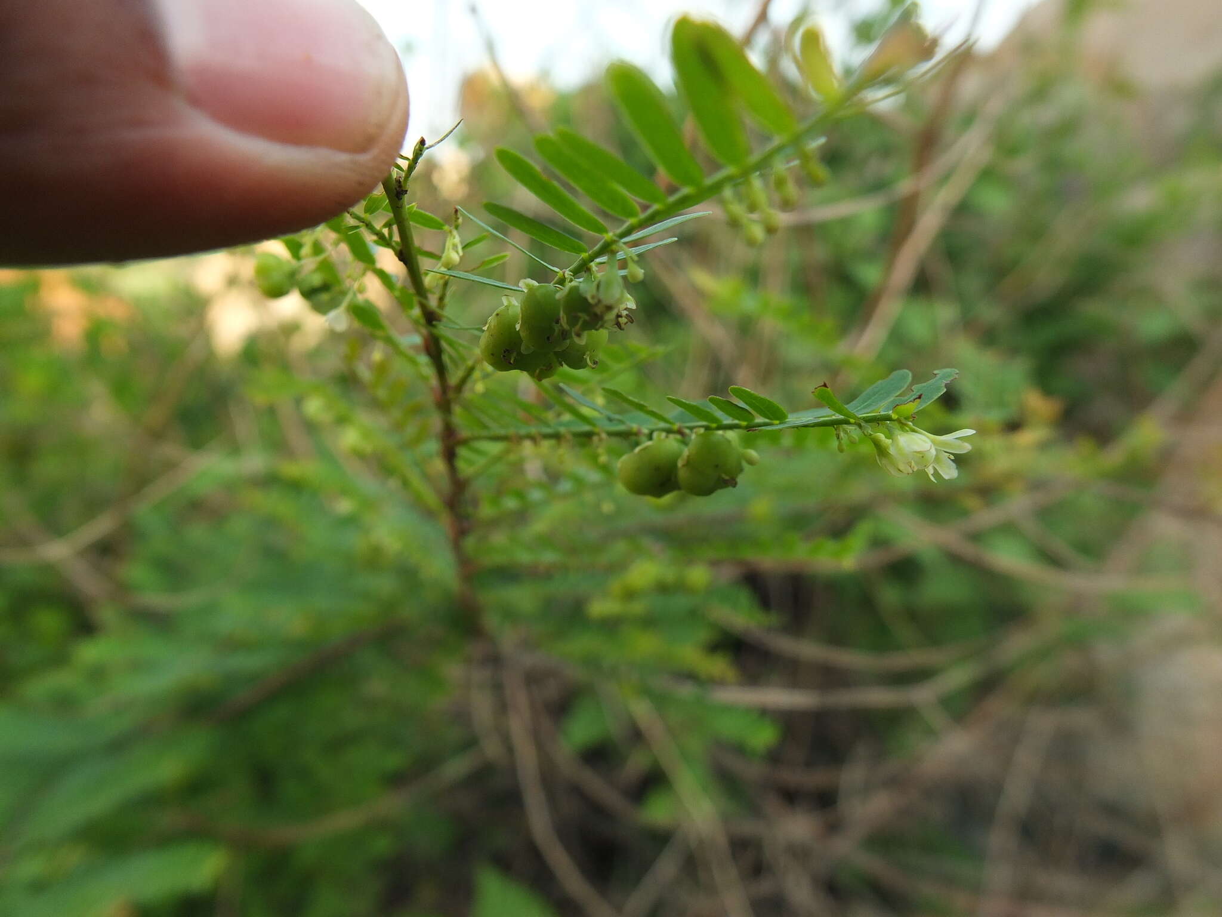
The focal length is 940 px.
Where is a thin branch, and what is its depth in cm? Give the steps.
Location: (665, 429)
Endpoints: (460, 437), (892, 418)
Size in the image = sqrt((892 - 460)^2 + (437 - 418)^2) = 432 px
True size: about 3.2 cm
Depth = focal length * true size / size in the image = 940 * 3.2 / 432 = 7.0 cm
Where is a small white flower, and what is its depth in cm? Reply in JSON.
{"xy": [919, 451], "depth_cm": 5.1}
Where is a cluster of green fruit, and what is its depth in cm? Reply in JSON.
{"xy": [555, 325], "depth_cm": 5.3}
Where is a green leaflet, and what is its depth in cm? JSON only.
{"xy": [707, 93], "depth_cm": 4.8}
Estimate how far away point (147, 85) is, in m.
0.068
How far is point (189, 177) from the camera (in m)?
0.070
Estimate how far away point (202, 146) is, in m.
0.070
